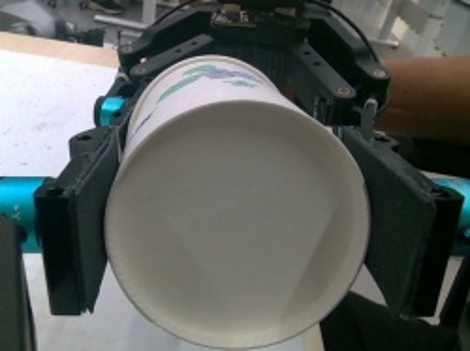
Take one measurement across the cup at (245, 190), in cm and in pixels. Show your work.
Actual span: about 5.2 cm
Edges: (141, 312), (309, 117)
Span in pixels = sqrt((309 - 141)^2 + (312 - 117)^2) = 257 px
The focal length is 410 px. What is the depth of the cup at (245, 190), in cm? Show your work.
Distance from the camera = focal length * actual span / span in pixels = 410 * 5.2 / 257 = 8.3 cm
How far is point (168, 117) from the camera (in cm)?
8.0
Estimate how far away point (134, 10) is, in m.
3.018
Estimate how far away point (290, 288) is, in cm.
8.5
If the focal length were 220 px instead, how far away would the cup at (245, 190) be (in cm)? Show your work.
Distance from the camera = focal length * actual span / span in pixels = 220 * 5.2 / 257 = 4.5 cm
